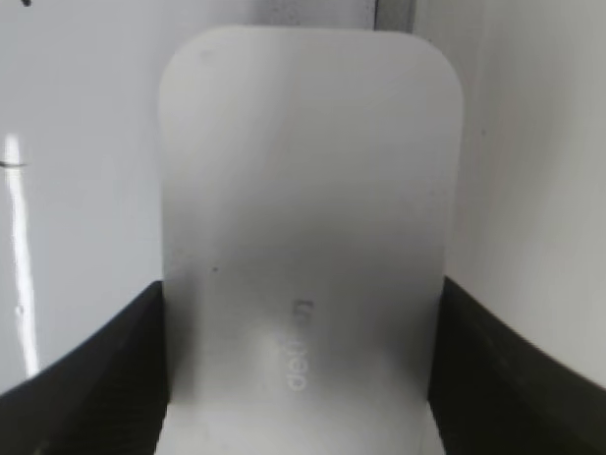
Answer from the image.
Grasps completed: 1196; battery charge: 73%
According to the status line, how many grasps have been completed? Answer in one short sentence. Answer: 1196 grasps have been completed.
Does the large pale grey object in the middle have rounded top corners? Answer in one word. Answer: Yes
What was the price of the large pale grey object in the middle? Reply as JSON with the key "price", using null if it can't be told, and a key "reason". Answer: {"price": null, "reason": "The photo doesn't show what the object cost."}
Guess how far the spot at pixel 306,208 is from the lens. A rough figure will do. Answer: 4 inches
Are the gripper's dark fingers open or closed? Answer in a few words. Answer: Open, with fingers apart
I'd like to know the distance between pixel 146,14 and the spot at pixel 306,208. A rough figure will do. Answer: 4 inches
